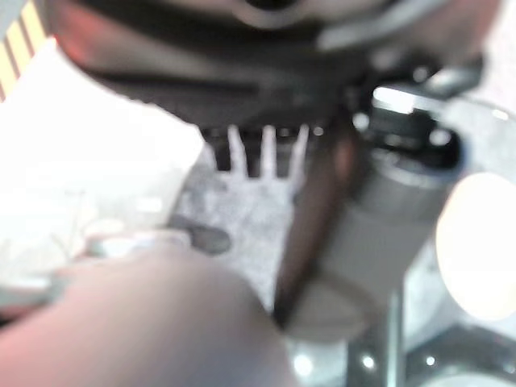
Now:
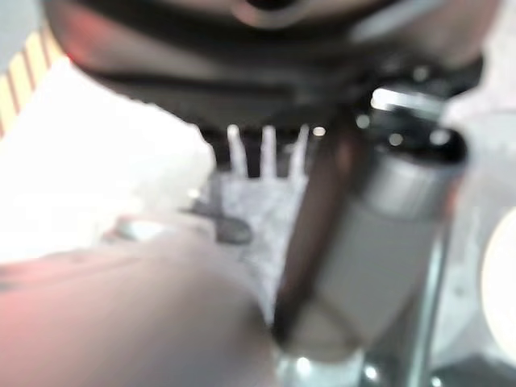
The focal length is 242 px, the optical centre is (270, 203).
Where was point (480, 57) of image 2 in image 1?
on the gripper
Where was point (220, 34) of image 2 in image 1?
on the gripper
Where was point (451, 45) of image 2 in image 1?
on the gripper
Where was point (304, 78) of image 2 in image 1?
on the gripper
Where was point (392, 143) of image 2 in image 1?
on the gripper
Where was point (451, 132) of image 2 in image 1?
on the gripper
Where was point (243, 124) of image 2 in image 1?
on the gripper
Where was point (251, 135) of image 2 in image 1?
on the gripper
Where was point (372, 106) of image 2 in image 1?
on the gripper
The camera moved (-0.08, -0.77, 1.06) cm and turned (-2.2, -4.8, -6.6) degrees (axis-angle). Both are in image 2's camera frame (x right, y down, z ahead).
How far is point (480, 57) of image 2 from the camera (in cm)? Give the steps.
Same point in image 1: it moves with the camera, so can't triangulate
Depth ≈ 4.8 cm
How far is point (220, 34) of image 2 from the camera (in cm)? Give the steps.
Same point in image 1: it moves with the camera, so can't triangulate
Depth ≈ 4.0 cm
